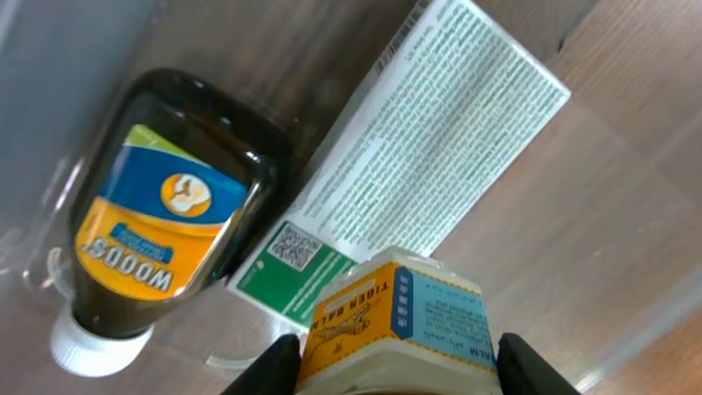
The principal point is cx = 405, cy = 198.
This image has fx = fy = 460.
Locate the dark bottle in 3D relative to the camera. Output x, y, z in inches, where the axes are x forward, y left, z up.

5.1, 2.5, 0.2

